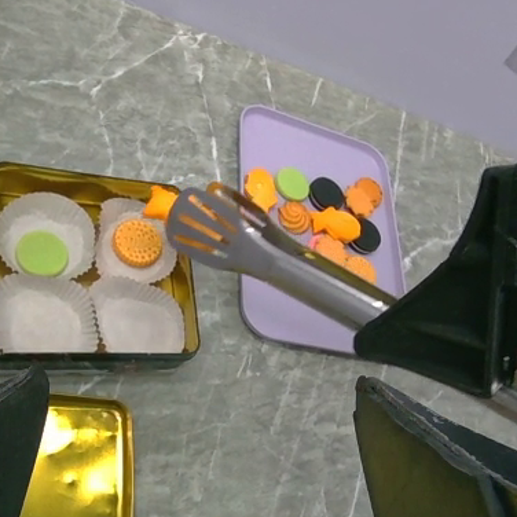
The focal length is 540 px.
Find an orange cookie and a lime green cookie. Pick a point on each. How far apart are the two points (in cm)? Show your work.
Orange cookie: at (135, 238), depth: about 51.2 cm
Lime green cookie: at (40, 252), depth: about 46.9 cm
Difference across the image: about 7.9 cm
Depth difference = 51.2 - 46.9 = 4.3 cm
Straight-line distance = sqrt(difference across the image^2 + depth difference^2) = sqrt(7.9^2 + 4.3^2) = 9.0 cm
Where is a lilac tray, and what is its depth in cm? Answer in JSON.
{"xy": [279, 139], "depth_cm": 66.8}
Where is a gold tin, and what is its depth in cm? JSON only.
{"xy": [10, 180], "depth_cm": 45.5}
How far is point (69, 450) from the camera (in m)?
0.43
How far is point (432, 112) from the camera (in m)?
0.82
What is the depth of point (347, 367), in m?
0.59
